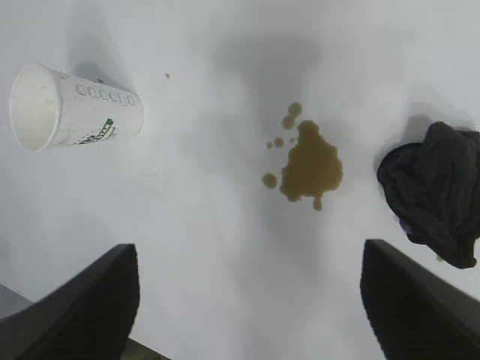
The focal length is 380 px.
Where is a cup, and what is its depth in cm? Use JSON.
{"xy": [58, 109], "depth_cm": 31.5}
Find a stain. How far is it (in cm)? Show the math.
Pixel: (295, 108)
Opposite edges: (284, 128), (298, 102)
Size in pixels = √((298 - 284)² + (128 - 102)²) = 30 px
Real size ≈ 2.6 cm
Depth = focal length × real size / size in pixels = 380 × 2.6 / 30 = 32.9 cm
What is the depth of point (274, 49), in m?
0.36
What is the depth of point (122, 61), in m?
0.47
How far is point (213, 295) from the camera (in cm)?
40.5
